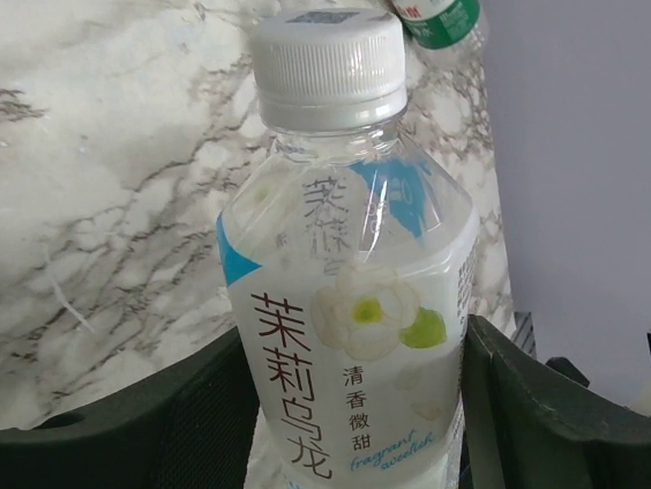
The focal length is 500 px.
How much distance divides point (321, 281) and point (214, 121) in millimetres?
199

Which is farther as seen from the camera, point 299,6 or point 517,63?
point 517,63

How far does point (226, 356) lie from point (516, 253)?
0.69m

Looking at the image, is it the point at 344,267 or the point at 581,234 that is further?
the point at 581,234

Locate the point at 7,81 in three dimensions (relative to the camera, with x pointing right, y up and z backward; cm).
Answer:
(-11.4, 5.9, -19.7)

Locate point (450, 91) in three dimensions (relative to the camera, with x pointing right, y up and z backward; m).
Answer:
(0.138, 0.166, -0.539)

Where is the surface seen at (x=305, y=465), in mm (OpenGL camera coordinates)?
(-5, -58, -130)

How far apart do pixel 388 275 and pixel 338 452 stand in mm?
52

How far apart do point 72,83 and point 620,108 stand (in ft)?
2.00

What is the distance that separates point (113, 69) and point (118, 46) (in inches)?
0.44

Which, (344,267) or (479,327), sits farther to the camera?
(479,327)

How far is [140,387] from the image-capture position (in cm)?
9.6

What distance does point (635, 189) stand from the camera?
1.991 feet

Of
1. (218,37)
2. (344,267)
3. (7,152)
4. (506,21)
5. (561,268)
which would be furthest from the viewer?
(561,268)

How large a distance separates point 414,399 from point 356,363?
21 mm

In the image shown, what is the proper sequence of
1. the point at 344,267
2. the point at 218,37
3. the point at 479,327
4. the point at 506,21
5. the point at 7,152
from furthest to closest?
the point at 506,21
the point at 218,37
the point at 7,152
the point at 479,327
the point at 344,267

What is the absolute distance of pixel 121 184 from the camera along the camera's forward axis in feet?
0.76

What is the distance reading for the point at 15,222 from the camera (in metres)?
0.20

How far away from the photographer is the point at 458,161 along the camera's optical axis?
1.808 feet

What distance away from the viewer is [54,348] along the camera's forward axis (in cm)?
20.5

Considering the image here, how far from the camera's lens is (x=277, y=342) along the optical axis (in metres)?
0.11

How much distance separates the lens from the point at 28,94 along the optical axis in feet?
0.66

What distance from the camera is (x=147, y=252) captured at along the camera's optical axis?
0.24 meters
